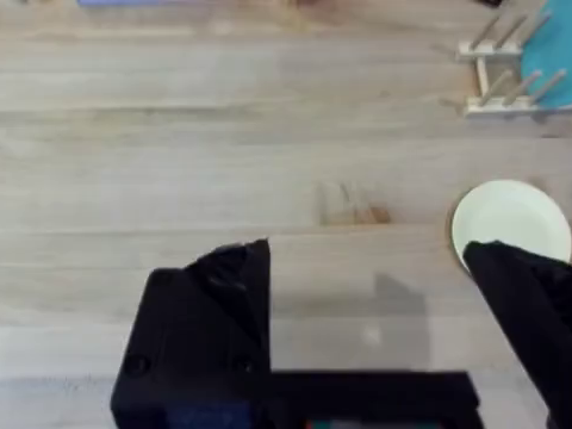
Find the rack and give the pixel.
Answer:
(511, 84)

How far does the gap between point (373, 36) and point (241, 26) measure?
0.151m

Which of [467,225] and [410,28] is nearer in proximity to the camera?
[467,225]

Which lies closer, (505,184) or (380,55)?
(505,184)

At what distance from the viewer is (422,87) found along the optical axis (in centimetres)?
48.1

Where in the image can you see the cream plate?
[511,221]

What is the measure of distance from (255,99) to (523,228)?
0.304 meters

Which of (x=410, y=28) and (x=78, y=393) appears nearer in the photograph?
(x=78, y=393)

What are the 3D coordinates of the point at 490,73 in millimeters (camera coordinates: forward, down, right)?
(487, -155, 224)

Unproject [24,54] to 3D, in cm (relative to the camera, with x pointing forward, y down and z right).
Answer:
(48.1, -18.1, -29.5)

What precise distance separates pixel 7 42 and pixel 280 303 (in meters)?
0.426

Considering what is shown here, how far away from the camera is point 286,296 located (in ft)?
1.372

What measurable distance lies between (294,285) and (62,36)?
38.5 cm

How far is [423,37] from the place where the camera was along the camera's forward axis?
49.9cm

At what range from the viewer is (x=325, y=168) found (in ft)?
1.487

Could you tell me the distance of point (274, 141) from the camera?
46.0cm

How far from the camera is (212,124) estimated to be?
1.520ft

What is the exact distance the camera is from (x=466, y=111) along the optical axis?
1.530 feet

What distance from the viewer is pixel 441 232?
0.439 m
